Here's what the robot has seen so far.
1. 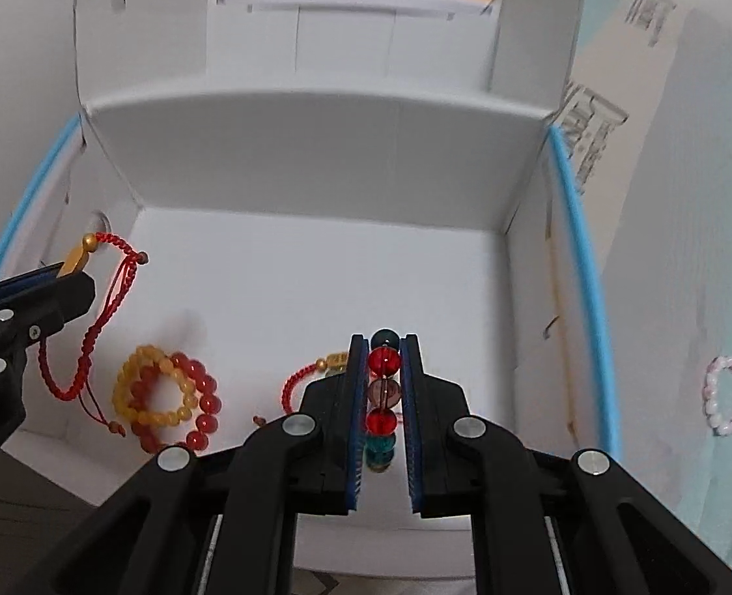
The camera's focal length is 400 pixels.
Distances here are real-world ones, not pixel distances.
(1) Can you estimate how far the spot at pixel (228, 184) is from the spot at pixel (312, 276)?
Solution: 0.098 meters
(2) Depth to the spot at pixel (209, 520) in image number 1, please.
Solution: 0.066 meters
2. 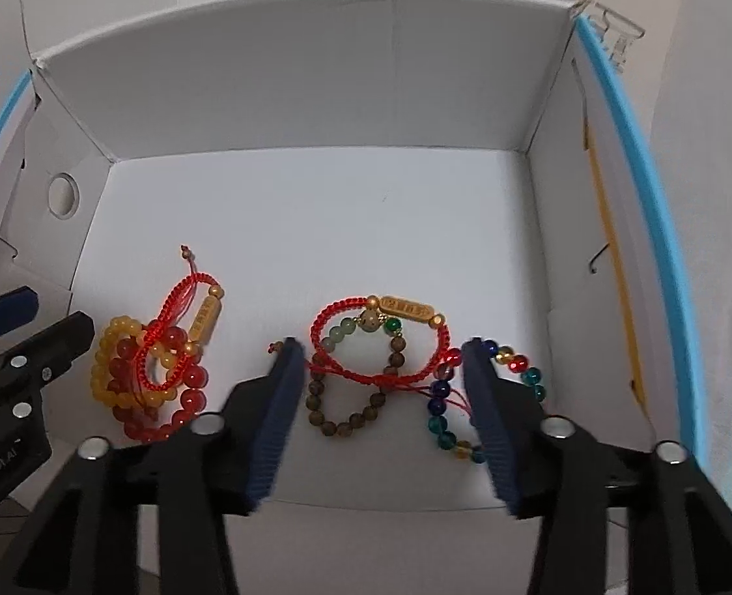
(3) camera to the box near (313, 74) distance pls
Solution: 0.197 meters
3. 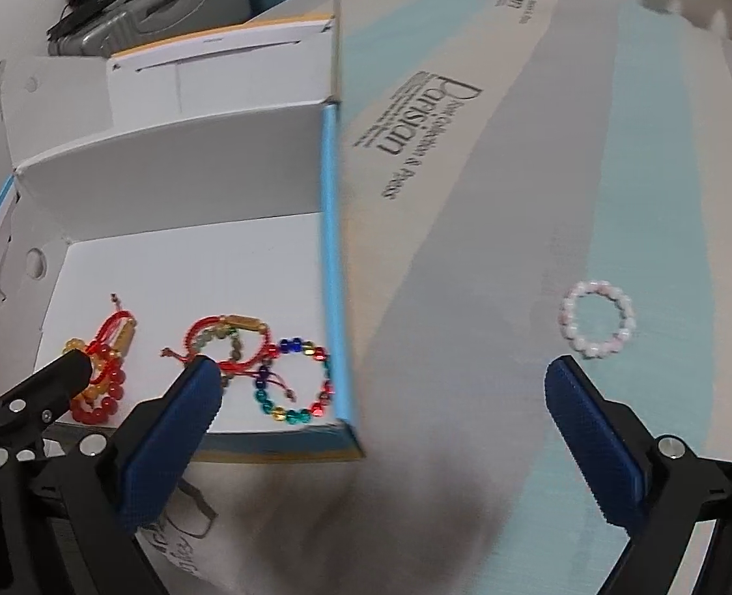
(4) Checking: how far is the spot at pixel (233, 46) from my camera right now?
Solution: 0.430 meters
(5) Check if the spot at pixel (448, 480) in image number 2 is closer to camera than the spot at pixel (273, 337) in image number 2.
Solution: Yes
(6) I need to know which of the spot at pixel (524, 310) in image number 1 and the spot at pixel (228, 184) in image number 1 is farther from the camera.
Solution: The spot at pixel (228, 184) in image number 1
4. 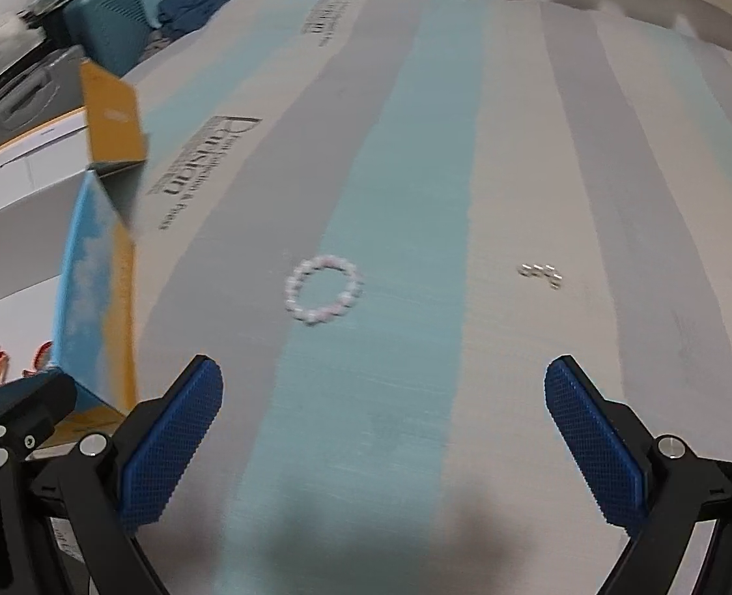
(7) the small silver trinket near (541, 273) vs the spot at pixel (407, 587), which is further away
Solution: The small silver trinket near (541, 273)
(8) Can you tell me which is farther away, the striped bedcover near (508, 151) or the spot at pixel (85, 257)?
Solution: The striped bedcover near (508, 151)
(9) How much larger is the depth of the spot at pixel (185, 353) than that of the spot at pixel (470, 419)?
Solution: 0.048 meters
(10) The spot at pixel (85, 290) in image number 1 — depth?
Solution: 0.136 meters
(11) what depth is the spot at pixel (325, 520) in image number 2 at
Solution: 0.194 meters
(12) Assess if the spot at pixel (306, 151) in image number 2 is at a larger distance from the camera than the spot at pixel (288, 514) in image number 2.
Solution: Yes
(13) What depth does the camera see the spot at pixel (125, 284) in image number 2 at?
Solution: 0.240 meters
